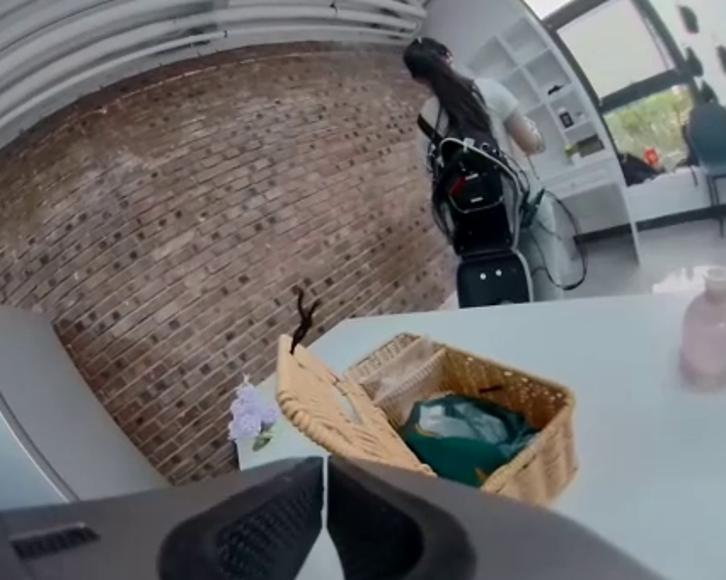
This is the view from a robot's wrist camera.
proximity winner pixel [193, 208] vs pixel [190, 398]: Pixel [190, 398].
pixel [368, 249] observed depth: 1521 millimetres.
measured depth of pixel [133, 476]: 531 millimetres.
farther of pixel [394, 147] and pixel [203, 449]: Pixel [394, 147].
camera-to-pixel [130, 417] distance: 744 millimetres.
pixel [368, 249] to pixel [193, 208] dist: 958 millimetres.
